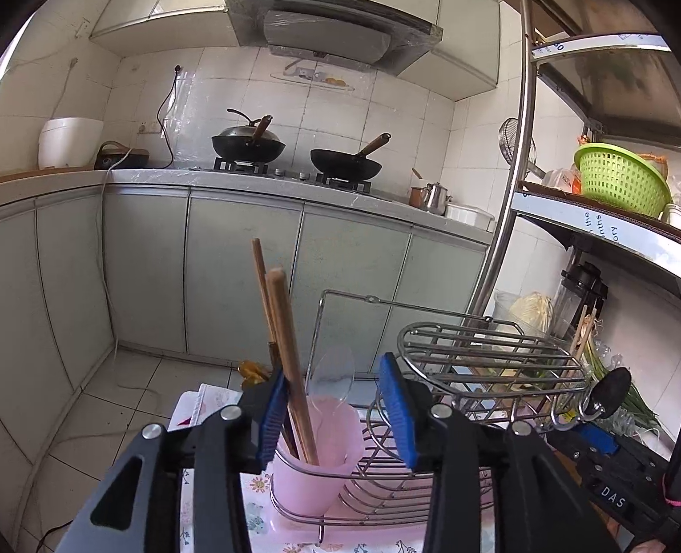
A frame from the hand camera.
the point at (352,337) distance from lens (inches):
42.9
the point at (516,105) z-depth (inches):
33.7
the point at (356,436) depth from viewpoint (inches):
6.1
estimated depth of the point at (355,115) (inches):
51.3
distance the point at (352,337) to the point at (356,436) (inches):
37.2
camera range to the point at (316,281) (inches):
38.5
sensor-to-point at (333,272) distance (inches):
38.5
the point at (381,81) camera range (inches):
49.1
